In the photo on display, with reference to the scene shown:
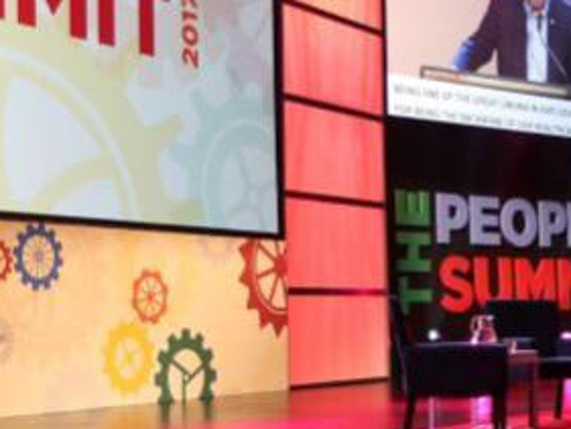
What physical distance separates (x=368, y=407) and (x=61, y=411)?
2.12m

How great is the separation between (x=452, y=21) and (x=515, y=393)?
4194 millimetres

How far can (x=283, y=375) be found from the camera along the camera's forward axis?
11651mm

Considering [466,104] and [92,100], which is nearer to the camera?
[92,100]

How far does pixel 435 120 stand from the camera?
13.1 metres

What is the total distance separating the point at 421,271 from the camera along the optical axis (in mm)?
13625

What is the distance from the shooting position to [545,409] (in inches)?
355

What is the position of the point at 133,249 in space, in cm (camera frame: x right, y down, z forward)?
(-112, 25, 1023)

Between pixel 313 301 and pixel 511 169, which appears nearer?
pixel 313 301

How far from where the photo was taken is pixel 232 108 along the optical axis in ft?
34.9

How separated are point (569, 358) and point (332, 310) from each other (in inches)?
186

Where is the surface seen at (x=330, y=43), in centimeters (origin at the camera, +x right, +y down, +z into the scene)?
(40, -154, 1219)

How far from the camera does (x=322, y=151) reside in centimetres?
1212

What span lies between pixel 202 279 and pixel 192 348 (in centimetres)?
54

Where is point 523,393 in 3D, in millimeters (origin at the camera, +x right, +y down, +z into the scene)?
(1871, 1411, 10590)

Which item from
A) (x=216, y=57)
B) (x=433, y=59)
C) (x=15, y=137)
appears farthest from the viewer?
(x=433, y=59)

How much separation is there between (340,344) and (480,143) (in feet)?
10.1

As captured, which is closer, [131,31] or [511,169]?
[131,31]

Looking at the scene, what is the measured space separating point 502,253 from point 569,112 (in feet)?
5.44

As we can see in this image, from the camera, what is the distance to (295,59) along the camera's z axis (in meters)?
11.8

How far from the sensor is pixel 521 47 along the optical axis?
13.7 m

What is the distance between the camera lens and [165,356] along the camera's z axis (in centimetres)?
1053

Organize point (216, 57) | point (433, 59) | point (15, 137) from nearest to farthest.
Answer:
1. point (15, 137)
2. point (216, 57)
3. point (433, 59)
